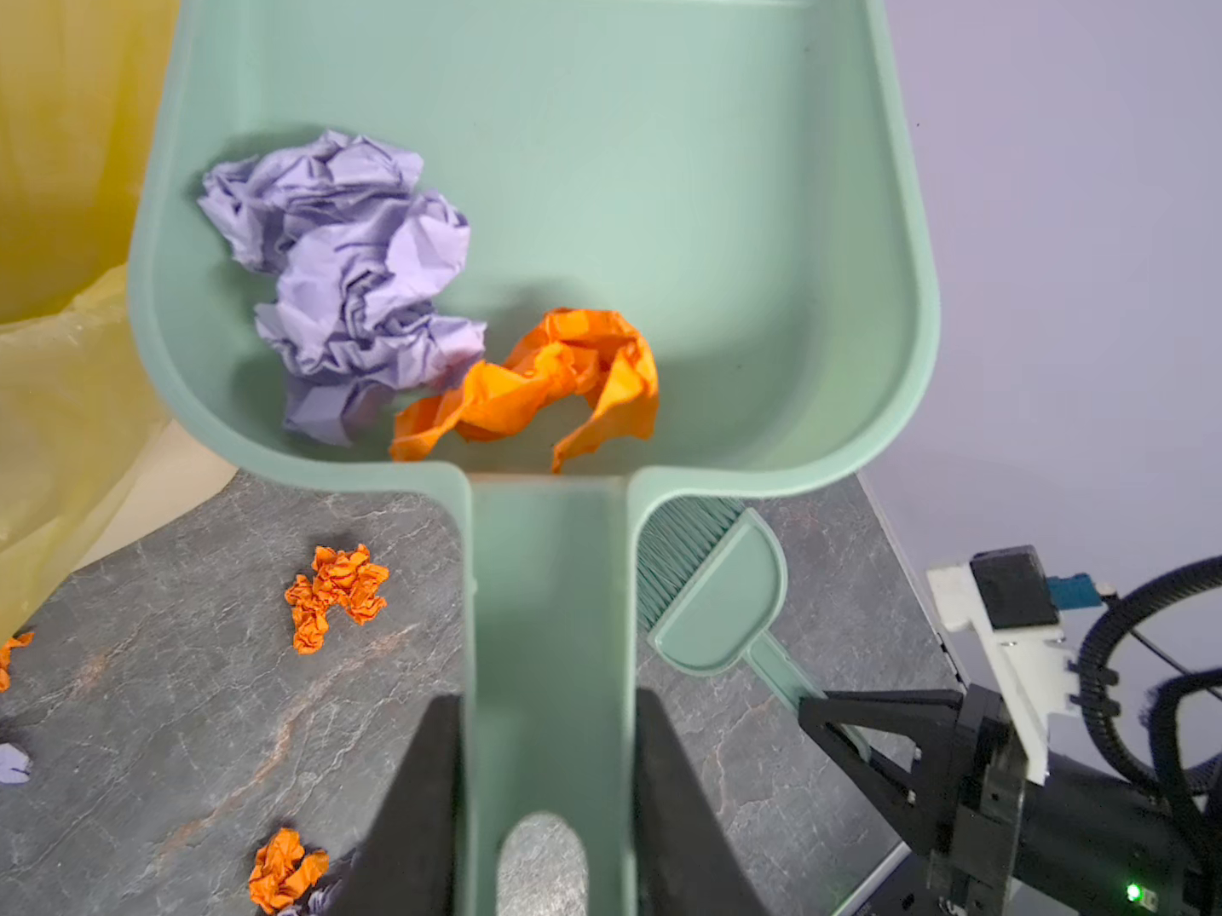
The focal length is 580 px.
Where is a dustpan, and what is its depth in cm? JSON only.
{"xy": [648, 104], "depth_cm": 13.9}
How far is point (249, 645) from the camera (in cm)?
36.6
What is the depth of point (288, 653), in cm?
37.3
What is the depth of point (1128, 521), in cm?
51.2
